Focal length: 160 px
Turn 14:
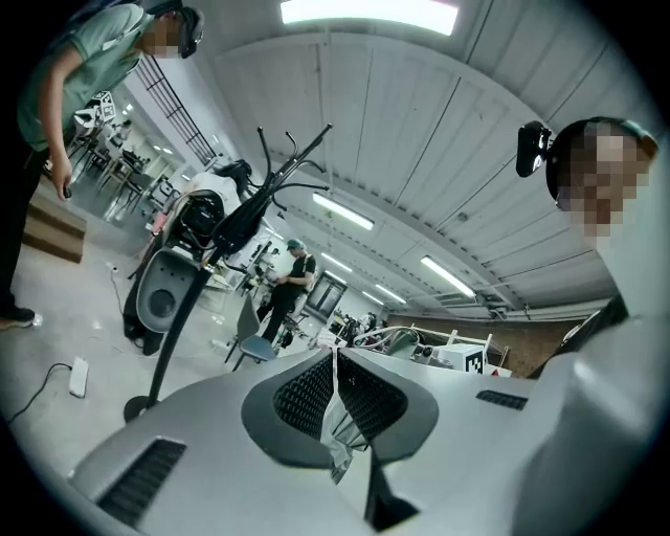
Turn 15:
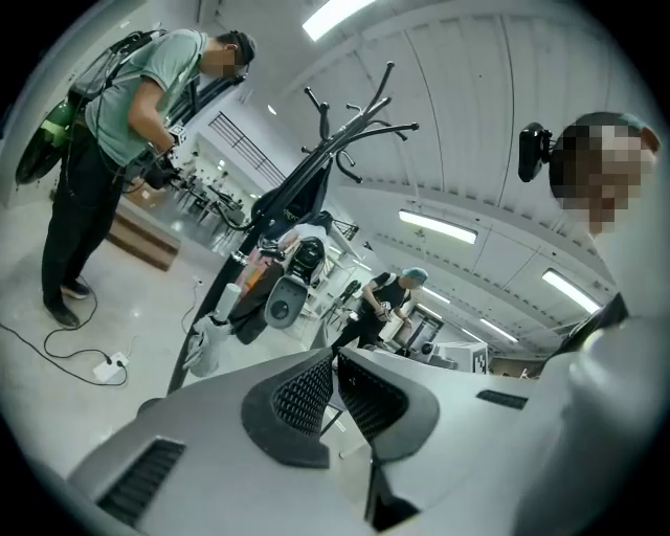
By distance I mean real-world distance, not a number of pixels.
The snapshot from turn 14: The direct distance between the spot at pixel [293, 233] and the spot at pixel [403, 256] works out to 299 centimeters.
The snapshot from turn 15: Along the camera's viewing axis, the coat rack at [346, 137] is 38 centimeters out.
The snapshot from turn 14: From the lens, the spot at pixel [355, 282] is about 451 centimeters away.
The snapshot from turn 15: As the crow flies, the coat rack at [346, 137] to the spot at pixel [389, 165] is 217 centimeters.
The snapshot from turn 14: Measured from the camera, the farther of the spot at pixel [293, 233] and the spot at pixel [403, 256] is the spot at pixel [293, 233].
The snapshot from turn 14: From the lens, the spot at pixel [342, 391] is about 9 centimeters away.
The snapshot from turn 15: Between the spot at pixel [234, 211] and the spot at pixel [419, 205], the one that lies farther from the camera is the spot at pixel [234, 211].
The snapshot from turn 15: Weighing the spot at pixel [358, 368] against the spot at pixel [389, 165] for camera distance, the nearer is the spot at pixel [358, 368].
